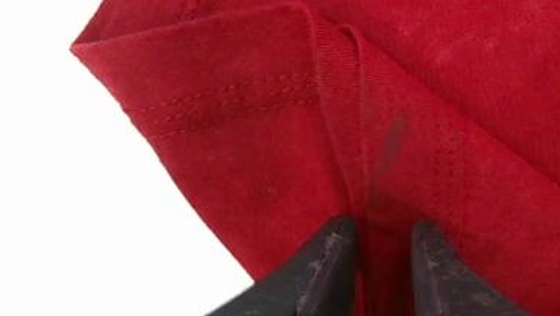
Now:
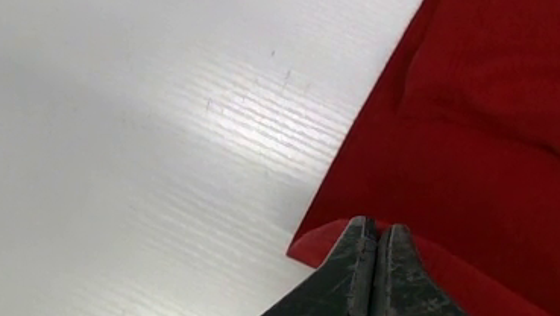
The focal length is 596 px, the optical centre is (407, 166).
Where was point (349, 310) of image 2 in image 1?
on the gripper
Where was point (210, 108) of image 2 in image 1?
out of view
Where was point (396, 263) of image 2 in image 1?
on the gripper
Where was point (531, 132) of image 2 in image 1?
out of view
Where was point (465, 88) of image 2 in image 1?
out of view
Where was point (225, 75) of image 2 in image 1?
out of view
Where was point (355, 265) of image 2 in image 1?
on the gripper
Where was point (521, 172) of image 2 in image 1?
out of view
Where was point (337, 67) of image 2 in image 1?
out of view
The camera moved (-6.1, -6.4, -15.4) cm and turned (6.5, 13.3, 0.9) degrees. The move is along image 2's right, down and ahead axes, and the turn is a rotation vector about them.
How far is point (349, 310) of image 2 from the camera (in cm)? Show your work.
In image 1: it moves with the camera, so can't triangulate
Depth ≈ 8.8 cm
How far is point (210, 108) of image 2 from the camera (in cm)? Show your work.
In image 1: out of view, so can't triangulate
Depth ≈ 29.2 cm
